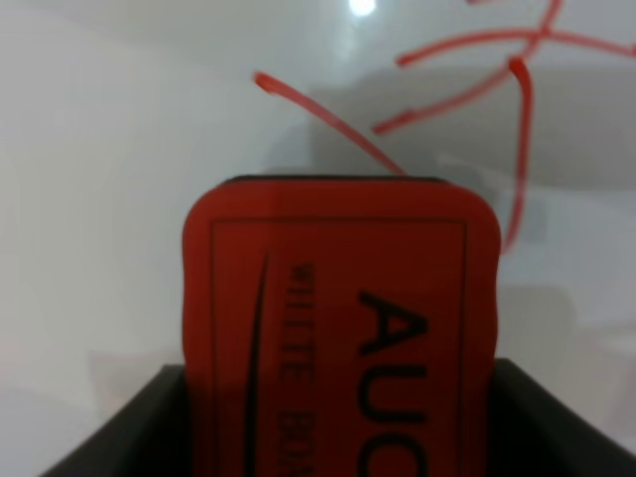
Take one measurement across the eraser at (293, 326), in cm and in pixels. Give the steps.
Physical span ≈ 6.1 cm
Edge pixels: (183, 326), (496, 326)
Span in pixels = 496 - 183 = 313 px
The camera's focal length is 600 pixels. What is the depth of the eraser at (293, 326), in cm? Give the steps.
Distance from the camera = focal length · physical span / span in pixels = 600 · 6.1 / 313 = 11.7 cm
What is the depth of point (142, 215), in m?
0.179
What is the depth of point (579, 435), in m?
0.098
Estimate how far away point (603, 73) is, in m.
0.161
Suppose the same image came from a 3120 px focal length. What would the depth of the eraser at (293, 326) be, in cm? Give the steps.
Distance from the camera = focal length · physical span / span in pixels = 3120 · 6.1 / 313 = 60.8 cm
